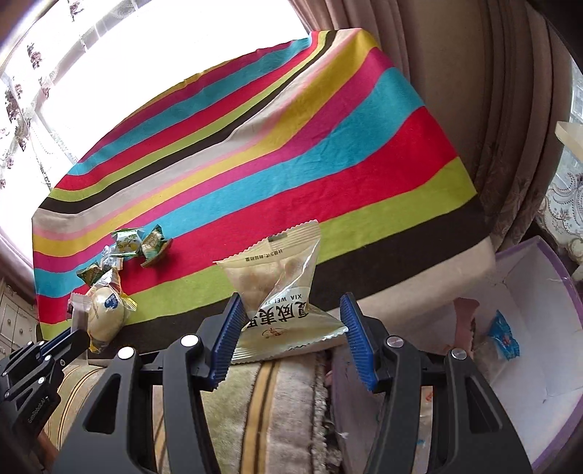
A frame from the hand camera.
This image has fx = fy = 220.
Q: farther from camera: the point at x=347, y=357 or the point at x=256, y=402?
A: the point at x=347, y=357
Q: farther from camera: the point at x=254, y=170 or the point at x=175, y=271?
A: the point at x=254, y=170
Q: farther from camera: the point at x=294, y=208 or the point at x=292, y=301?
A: the point at x=294, y=208
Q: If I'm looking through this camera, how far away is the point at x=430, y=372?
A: ~6.0 centimetres
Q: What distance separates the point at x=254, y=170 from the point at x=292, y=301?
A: ~25.5 centimetres
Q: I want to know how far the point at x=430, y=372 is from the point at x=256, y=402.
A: ~11.5 centimetres
